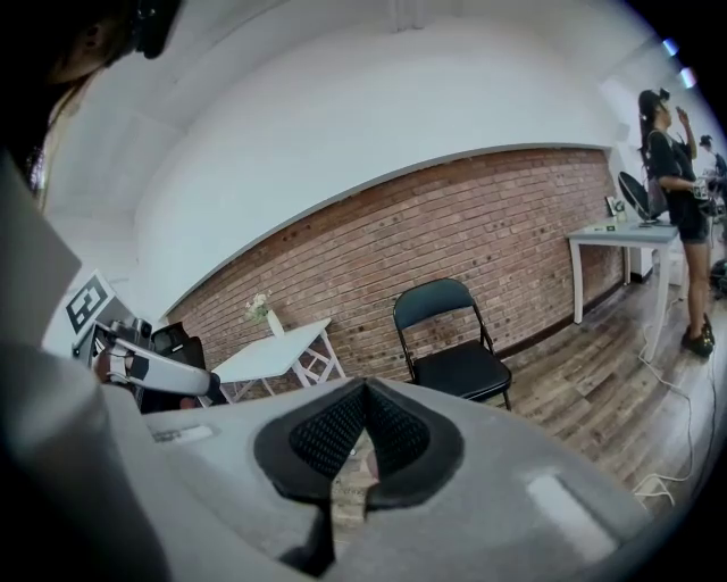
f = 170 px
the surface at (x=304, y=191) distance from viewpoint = 34in
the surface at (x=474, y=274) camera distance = 39in
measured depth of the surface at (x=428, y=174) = 35in
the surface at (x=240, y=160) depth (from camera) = 34in
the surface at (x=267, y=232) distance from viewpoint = 38in
